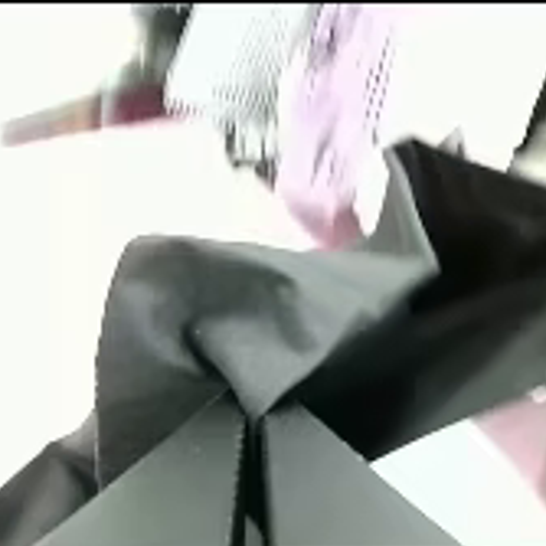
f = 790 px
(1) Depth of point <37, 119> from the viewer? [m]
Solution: Around 1.061 m.
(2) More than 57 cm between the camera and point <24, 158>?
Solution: Yes.
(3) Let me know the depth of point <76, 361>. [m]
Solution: I'd estimate 0.811 m.
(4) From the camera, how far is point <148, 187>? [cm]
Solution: About 101.3 cm.
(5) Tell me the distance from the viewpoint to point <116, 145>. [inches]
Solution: Around 41.6 in.
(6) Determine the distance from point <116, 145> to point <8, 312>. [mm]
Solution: Roughly 319 mm in a straight line.
